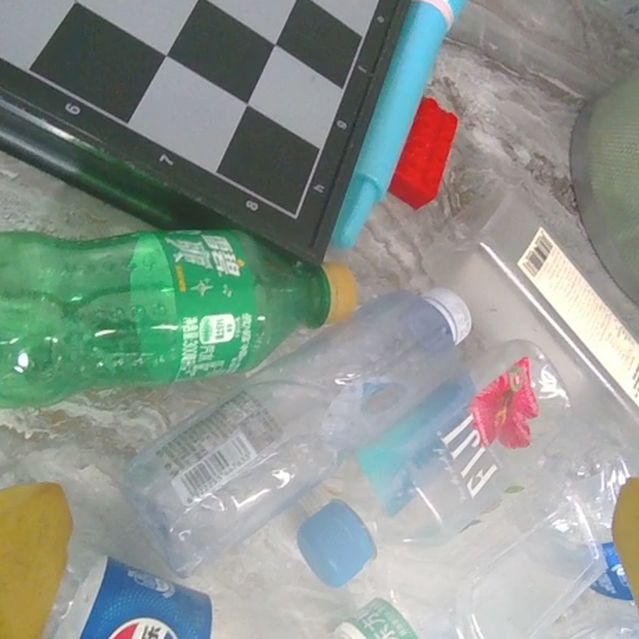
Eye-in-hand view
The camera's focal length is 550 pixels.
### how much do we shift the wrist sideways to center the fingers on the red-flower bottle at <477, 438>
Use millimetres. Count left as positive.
-66

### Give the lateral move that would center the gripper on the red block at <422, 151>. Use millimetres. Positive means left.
-50

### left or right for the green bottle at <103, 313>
left

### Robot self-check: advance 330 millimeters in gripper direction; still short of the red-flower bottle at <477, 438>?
No

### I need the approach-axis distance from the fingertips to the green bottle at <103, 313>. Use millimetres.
93

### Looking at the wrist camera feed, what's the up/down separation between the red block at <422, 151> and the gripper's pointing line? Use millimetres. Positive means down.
-16

